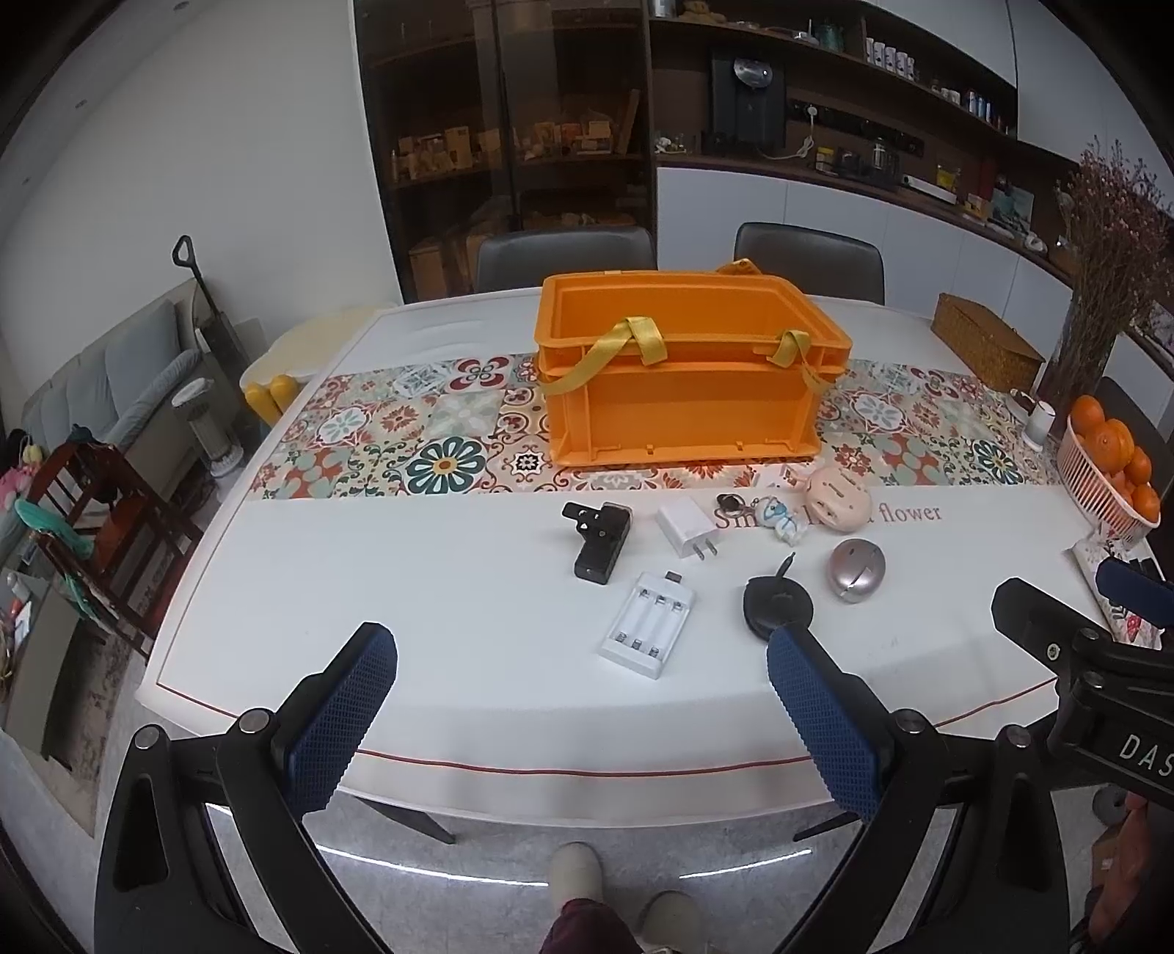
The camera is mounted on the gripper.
[INFO] breadth of the white plug at 682,521: 4 cm.
[INFO] camera-to-orange crate distance: 41 cm.
[INFO] farther of the white battery charger and the white plug at 682,521: The white plug.
